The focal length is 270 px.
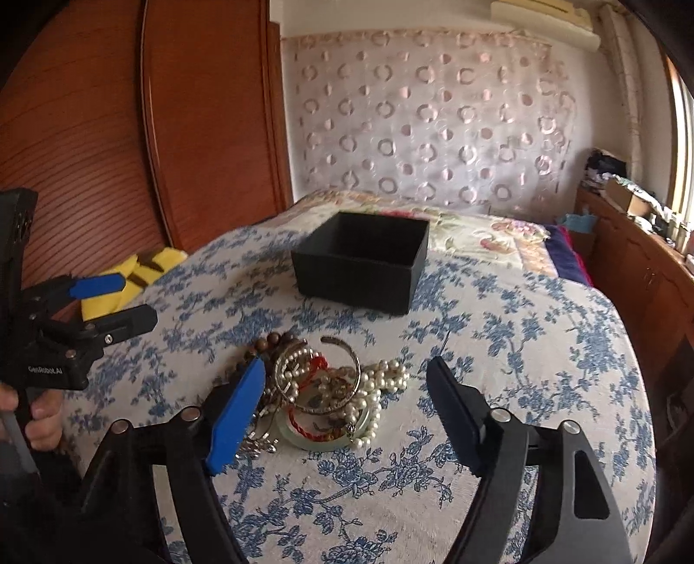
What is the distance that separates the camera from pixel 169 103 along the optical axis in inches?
24.14

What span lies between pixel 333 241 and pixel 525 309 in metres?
0.259

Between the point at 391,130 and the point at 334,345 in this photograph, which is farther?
the point at 391,130

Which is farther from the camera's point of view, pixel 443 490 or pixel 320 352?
pixel 320 352

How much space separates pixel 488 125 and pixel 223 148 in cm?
176.5

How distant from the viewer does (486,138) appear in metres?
1.536

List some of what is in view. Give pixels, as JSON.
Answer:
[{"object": "metal bangle", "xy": [342, 382]}, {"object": "pale green bangle", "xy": [319, 445]}, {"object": "red cord", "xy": [303, 417]}]

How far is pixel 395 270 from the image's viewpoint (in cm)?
23.6

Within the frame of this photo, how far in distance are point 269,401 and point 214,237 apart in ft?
3.423

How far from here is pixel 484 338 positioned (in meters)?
0.229

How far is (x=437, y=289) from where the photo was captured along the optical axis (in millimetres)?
297

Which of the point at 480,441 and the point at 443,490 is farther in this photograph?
the point at 443,490

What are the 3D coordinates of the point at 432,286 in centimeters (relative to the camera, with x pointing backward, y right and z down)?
(-30.1, 10.1, -0.7)

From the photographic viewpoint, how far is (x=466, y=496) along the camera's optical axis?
119 millimetres

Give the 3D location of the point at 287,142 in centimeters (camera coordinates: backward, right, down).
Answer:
(-211.6, -52.7, -136.9)

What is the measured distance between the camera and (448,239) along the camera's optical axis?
104.9cm

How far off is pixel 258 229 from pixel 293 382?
372mm

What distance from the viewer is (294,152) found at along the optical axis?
2.163m
